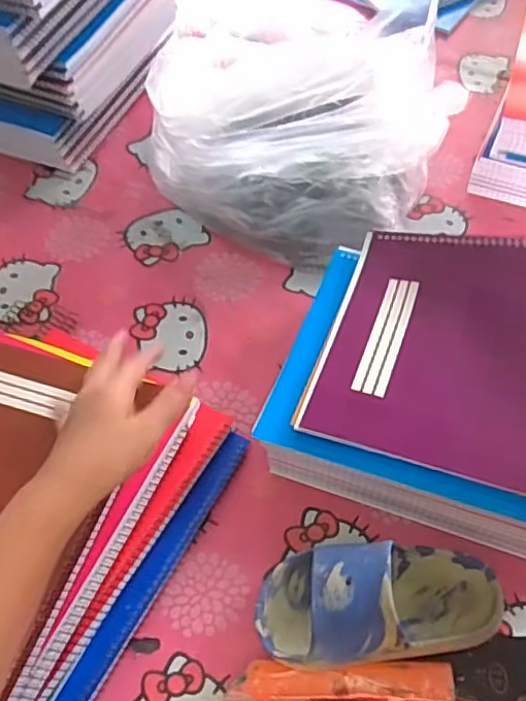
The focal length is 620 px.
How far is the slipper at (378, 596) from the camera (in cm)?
44.9
